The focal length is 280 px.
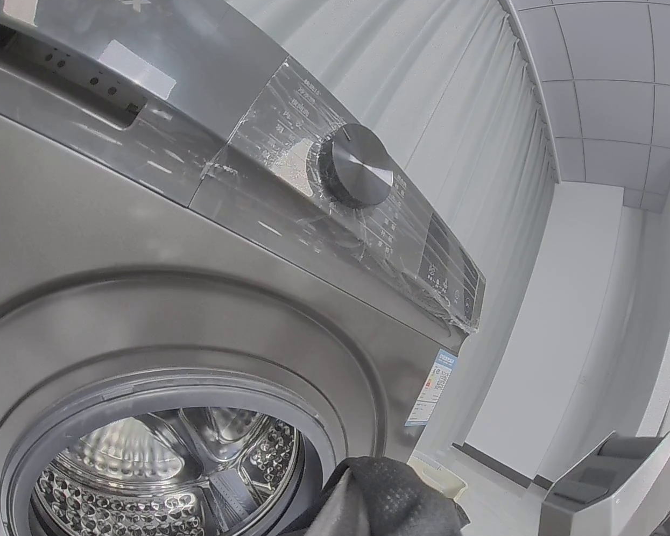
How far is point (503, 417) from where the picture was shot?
6.091 ft

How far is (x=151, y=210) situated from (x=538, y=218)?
2.794m

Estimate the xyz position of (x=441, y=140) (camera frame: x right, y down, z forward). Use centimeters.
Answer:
(42.8, -55.1, 109.9)

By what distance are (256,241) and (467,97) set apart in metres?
1.471

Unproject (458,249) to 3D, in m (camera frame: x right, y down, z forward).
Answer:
(0.147, -0.025, 0.317)

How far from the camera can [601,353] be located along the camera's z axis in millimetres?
1637

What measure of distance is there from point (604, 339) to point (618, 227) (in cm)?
109.9

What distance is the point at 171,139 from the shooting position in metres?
0.132

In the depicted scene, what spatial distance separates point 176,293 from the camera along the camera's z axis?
0.156m

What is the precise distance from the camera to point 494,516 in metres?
1.010

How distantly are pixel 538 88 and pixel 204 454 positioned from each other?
2795 millimetres

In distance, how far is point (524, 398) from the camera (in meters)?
1.821

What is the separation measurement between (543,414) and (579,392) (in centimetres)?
39.0

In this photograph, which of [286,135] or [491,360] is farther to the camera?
[491,360]

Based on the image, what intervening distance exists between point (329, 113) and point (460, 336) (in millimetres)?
311

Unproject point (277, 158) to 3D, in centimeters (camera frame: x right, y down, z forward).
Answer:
(-3.4, -6.5, 16.2)

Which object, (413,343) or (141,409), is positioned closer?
(141,409)

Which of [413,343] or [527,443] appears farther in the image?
[527,443]

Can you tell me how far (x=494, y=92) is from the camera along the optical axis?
1338 millimetres

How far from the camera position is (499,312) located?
1.845 m

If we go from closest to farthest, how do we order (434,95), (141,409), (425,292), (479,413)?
(141,409)
(425,292)
(434,95)
(479,413)

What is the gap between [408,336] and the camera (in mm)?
277

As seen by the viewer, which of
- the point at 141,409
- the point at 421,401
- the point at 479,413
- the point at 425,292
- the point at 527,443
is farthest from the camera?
the point at 479,413
